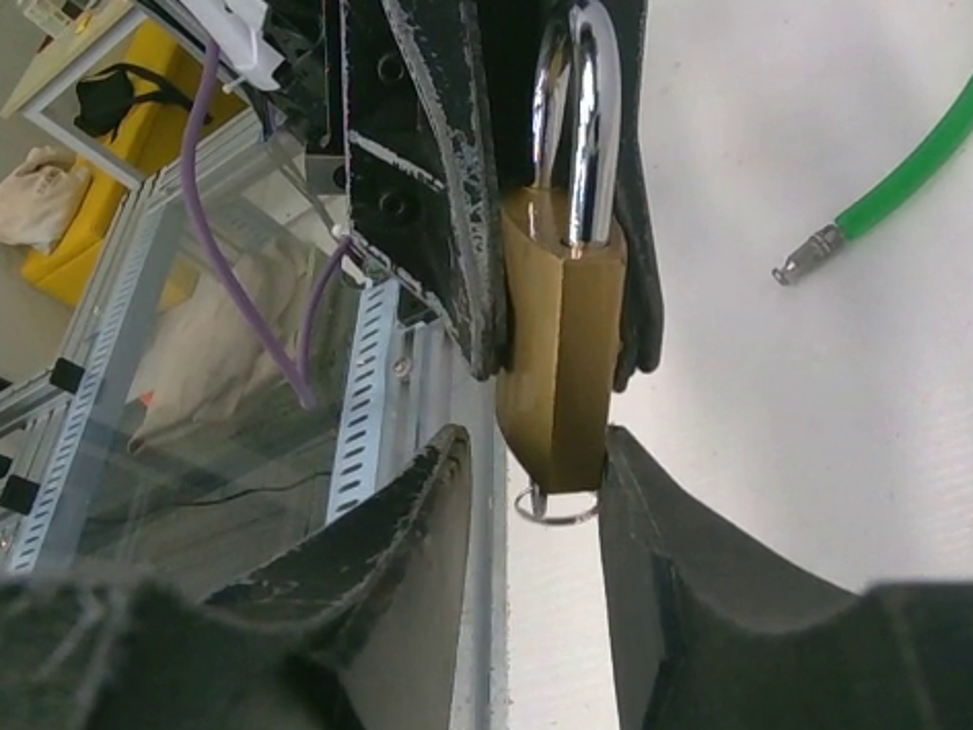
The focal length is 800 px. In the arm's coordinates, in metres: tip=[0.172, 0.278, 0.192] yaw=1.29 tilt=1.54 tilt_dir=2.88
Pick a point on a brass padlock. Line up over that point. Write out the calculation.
Brass padlock: at (558, 332)
Spot straight below the gripper: (534, 441)
Gap right in the image ≈ 0.026 m
Gap up in the image ≈ -0.006 m, ignoring height (the point only appears above the landing spot because of the viewpoint)
Image right, in the arm's axes = (cos(yaw), sin(yaw)) = (cos(1.29), sin(1.29)) = (0.277, 0.961)
Image up, in the arm's axes = (-sin(yaw), cos(yaw)) = (-0.961, 0.277)
Move = gap right · image right + gap up · image up = 0.026 · (0.277, 0.961) + (-0.006) · (-0.961, 0.277) = (0.013, 0.023) m
Goal = tip + move = (0.172, 0.278) + (0.013, 0.023) = (0.185, 0.301) m
Distance to move = √(0.013² + 0.023²) = 0.026 m
Lined up before moving (within 0.02 m)? 0.026 ≥ 0.02, so no
